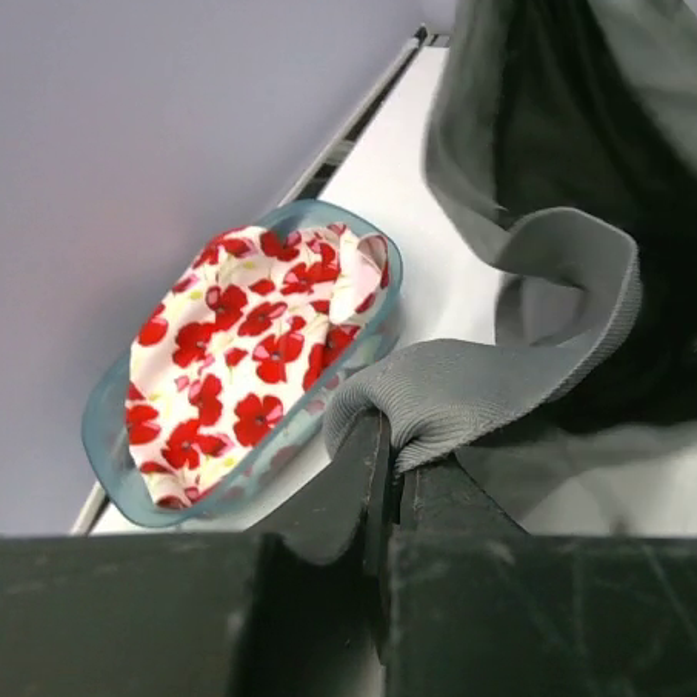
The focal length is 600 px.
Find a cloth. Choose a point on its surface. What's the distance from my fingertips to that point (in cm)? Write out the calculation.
Where the fingertips would meet: at (405, 422), depth ≈ 14.9 cm
Cloth: at (265, 308), depth ≈ 68.0 cm
Ahead = object depth − fingertip depth = 68.0 − 14.9 = 53.1 cm
Right of the fingertips ≈ -17.9 cm
Down from the fingertips ≈ -7.0 cm
Distance = √(ahead² + right² + down²) = √(53.1² + (-17.9)² + (-7.0)²) = 56.5 cm
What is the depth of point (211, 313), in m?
0.690
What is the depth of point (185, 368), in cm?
67.6
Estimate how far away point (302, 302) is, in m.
0.663
